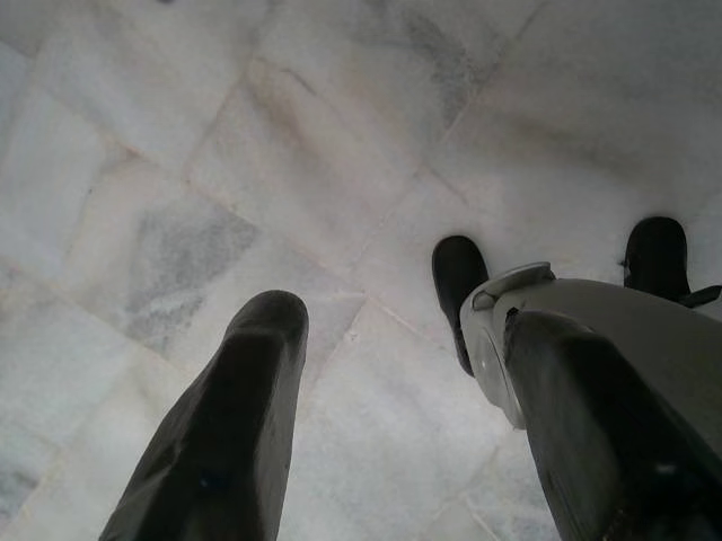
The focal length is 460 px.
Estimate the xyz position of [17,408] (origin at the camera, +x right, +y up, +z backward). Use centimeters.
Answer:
(-55.9, -22.5, -73.6)

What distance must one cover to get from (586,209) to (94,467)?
2.747ft

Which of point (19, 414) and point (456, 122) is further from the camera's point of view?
point (19, 414)

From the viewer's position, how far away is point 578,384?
7.2 centimetres

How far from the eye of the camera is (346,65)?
2.013 ft

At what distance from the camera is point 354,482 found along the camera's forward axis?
0.68m

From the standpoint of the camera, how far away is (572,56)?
582 millimetres

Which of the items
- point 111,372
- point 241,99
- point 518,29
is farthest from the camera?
point 111,372

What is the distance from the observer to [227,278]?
66.8 cm

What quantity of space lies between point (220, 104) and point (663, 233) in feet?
2.01

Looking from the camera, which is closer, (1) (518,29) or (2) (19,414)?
(1) (518,29)

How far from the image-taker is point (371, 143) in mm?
621

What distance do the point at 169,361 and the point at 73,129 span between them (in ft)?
1.22

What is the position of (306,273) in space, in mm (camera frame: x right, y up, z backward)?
(-83, -6, -652)

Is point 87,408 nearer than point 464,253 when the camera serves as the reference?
No

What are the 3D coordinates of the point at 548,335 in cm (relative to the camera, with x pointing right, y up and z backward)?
(3.5, -1.2, -8.7)

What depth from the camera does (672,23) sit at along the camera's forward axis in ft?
1.85

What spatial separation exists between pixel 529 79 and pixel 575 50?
0.07m

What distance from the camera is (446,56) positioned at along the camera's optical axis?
1.963 ft

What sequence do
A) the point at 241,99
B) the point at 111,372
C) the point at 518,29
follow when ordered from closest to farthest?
the point at 518,29 → the point at 241,99 → the point at 111,372

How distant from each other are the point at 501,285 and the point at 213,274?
1.512 ft

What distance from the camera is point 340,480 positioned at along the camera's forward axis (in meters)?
0.68

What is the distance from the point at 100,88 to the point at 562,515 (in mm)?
773
